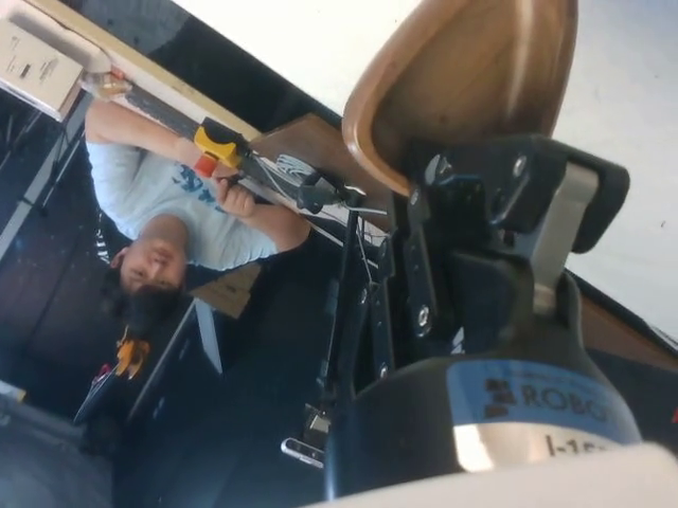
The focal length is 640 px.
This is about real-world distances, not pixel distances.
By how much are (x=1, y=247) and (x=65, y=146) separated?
0.77m

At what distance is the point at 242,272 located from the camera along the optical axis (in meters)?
3.47

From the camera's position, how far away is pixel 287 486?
238.3cm

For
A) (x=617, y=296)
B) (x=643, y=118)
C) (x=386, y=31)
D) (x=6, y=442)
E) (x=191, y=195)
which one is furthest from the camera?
(x=6, y=442)

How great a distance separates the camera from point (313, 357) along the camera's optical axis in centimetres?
274.4

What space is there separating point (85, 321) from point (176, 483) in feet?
5.52

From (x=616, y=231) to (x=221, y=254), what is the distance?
55.43 inches

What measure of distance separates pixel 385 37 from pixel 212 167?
0.85m

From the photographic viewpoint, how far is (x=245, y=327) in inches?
138.52

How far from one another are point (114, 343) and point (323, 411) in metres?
3.79

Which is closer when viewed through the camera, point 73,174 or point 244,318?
point 244,318

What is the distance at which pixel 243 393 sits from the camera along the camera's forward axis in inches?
123.36

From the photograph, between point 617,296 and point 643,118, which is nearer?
point 643,118

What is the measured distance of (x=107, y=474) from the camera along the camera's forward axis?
4.22 metres

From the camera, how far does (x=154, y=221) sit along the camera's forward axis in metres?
1.76

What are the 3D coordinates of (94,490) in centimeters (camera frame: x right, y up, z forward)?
(-149.0, -136.2, 393.1)

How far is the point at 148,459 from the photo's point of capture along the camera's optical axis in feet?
12.48

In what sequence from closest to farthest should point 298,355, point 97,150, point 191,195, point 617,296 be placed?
point 617,296 < point 97,150 < point 191,195 < point 298,355

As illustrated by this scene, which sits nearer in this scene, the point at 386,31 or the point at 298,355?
the point at 386,31

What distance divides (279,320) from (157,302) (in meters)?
1.51

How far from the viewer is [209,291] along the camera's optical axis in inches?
133.60

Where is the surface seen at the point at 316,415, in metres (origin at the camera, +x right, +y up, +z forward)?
(-0.043, -0.255, 1.097)

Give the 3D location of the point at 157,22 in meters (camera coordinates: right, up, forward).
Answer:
(-0.914, 1.210, 3.231)
